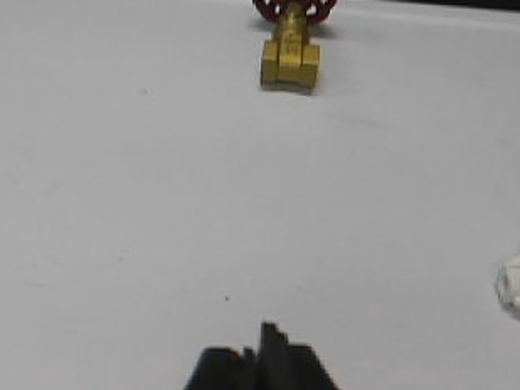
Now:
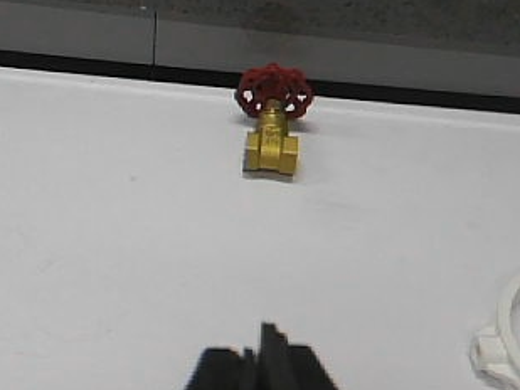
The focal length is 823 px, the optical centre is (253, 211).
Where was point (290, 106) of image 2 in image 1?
[311, 9]
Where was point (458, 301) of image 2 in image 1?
[486, 226]
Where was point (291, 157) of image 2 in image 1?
[312, 67]
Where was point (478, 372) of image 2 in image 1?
[505, 304]
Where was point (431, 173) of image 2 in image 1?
[462, 83]
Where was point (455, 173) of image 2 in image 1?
[487, 83]
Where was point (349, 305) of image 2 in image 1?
[370, 230]
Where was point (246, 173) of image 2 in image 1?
[263, 86]
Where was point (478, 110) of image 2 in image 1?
[515, 9]
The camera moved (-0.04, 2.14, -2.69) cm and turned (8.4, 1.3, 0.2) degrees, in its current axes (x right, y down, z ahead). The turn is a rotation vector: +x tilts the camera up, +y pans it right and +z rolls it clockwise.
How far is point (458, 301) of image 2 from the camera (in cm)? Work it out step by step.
In image 1: (486, 226)
Lens distortion: small
Corrected for the turn = (486, 226) rotated by (-8.4, -1.3, -0.2) degrees = (469, 347)
Disparity in y = 347 - 301 = 46 px
Pixels from centre = 347 - 211 = 136 px
Depth = (focal length * move down - pixels from centre * move ahead) / disparity = (823 * 2.14 - 136 * (-2.69)) / 46 = (1761.22 - (-365.84)) / 46 = 2127.06 / 46 = 46.2 cm
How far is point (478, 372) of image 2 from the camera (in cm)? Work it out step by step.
In image 1: (505, 304)
Lens distortion: small
Corrected for the turn = (505, 304) rotated by (-8.4, -1.3, -0.2) degrees = (492, 427)
Disparity in y = 427 - 372 = 55 px
Pixels from centre = 427 - 211 = 216 px
Depth = (focal length * move down - pixels from centre * move ahead) / disparity = (823 * 2.14 - 216 * (-2.69)) / 55 = (1761.22 - (-581.04)) / 55 = 2342.26 / 55 = 42.6 cm
